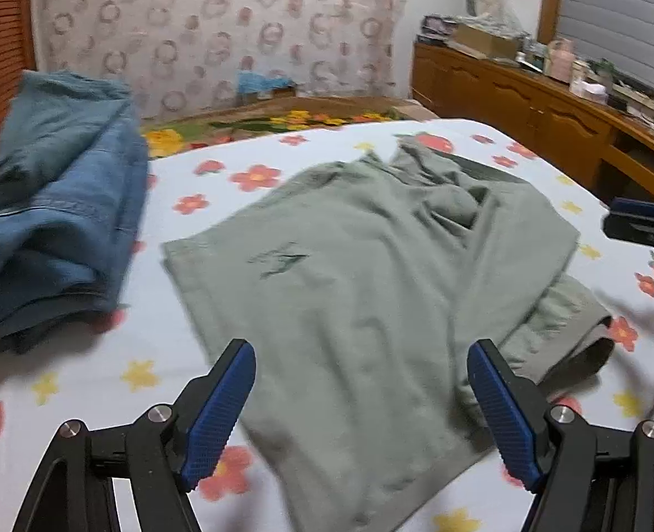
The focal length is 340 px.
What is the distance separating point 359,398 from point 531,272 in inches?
5.90

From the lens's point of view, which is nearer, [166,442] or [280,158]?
[166,442]

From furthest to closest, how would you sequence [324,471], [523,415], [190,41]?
1. [190,41]
2. [324,471]
3. [523,415]

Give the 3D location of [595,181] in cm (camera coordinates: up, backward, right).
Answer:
(32.8, -101.0, 103.8)

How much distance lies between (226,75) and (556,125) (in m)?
1.696

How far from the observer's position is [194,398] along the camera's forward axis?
8.1cm

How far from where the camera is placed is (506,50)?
1357 mm

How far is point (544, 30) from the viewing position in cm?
125.7

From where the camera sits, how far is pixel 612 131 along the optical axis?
869mm

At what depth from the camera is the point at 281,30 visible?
159.2 cm

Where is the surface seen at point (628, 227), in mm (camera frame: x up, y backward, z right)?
(27, -177, 217)

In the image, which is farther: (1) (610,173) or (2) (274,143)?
(1) (610,173)

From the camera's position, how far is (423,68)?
181.0 cm

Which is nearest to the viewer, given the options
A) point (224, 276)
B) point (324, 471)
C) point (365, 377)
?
point (324, 471)

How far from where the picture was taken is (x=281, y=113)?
1.214 meters

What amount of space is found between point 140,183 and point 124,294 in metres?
0.121

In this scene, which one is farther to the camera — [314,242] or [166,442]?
[314,242]

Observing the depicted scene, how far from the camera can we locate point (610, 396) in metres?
0.147

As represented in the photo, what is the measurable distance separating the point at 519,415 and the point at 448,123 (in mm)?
490

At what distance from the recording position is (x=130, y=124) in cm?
26.9

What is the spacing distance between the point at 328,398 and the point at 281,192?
19.4cm

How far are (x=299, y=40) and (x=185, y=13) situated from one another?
0.683m

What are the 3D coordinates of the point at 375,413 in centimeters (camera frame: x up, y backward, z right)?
(-7.1, -15.2, 2.2)
